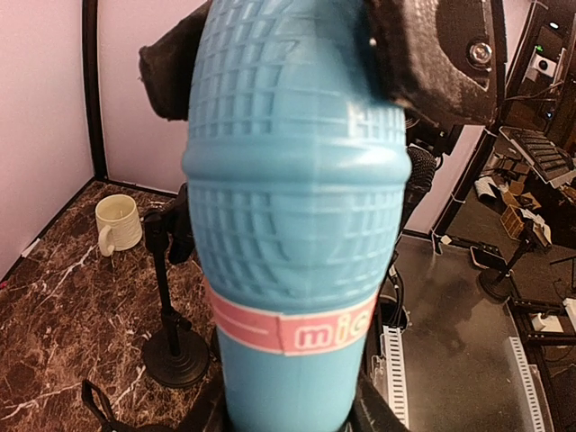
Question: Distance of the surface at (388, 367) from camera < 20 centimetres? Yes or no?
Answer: no

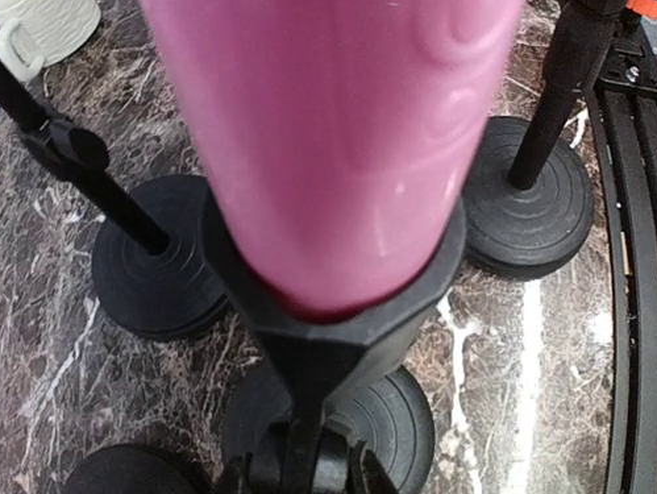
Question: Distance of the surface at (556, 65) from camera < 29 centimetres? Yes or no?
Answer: yes

